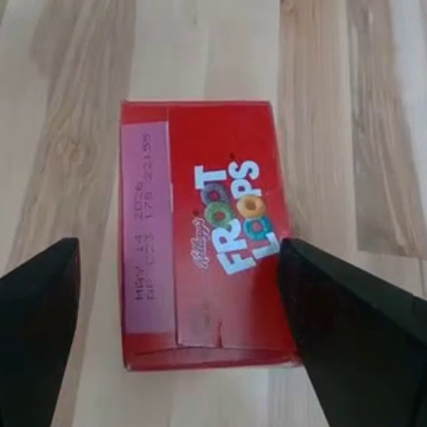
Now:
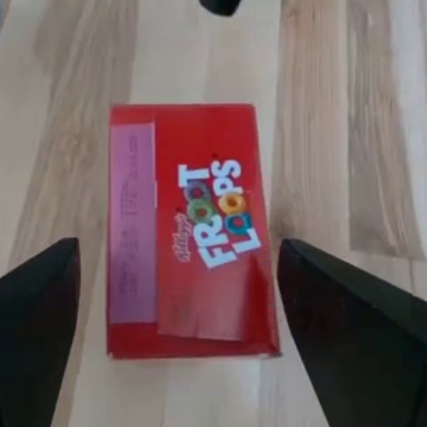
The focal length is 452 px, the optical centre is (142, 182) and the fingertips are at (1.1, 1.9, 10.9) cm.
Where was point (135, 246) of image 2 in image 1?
[151, 251]
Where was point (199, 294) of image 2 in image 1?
[219, 302]
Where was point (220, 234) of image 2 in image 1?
[239, 239]
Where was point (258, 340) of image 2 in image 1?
[281, 348]
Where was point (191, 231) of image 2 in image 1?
[209, 236]
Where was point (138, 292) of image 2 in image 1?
[155, 300]
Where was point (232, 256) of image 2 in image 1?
[252, 262]
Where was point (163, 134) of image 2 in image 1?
[178, 133]
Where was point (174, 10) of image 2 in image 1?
[171, 11]
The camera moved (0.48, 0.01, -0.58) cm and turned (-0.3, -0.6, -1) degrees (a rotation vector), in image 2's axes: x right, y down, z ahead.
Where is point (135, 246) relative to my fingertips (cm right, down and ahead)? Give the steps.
In image 1: (151, 251)
Lens distortion: small
Without the rotation = (151, 251) rotated by (0.3, 0.6, 1) degrees = (155, 249)
Shift in x = 155 − 135 = 20 px
Pixels from centre = 155 − 142 = 13 px
Depth = (focal length × move right − pixels from centre × move ahead) ÷ shift = (452 × 0.48 − 13 × (-0.58)) ÷ 20 = (216.96 − (-7.54)) ÷ 20 = 224.5 ÷ 20 = 11.2 cm
Right of the camera = (x − centre x) × depth ÷ focal length = (135 − 142) × 11.2 ÷ 452 = -0.2 cm
Down from the camera = (y − centre y) × depth ÷ focal length = (246 − 182) × 11.2 ÷ 452 = 1.6 cm
From the fingertips = (right, down, depth) − fingertips = (-0.2, 1.6, 11.2) − (1.1, 1.9, 10.9) = (-1.3, -0.3, 0.3) cm
Between the fingers? yes
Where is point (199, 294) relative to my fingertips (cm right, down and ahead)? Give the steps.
In image 1: (219, 302)
Lens distortion: small
Without the rotation = (219, 302) rotated by (0.3, 0.6, 1) degrees = (222, 301)
Shift in x = 222 − 199 = 23 px
Pixels from centre = 222 − 142 = 80 px
Depth = (focal length × move right − pixels from centre × move ahead) ÷ shift = (452 × 0.48 − 80 × (-0.58)) ÷ 23 = (216.96 − (-46.4)) ÷ 23 = 263.36 ÷ 23 = 11.5 cm
Right of the camera = (x − centre x) × depth ÷ focal length = (199 − 142) × 11.5 ÷ 452 = 1.5 cm
Down from the camera = (y − centre y) × depth ÷ focal length = (294 − 182) × 11.5 ÷ 452 = 2.8 cm
From the fingertips = (right, down, depth) − fingertips = (1.5, 2.8, 11.5) − (1.1, 1.9, 10.9) = (0.4, 0.9, 0.6) cm
Between the fingers? maybe
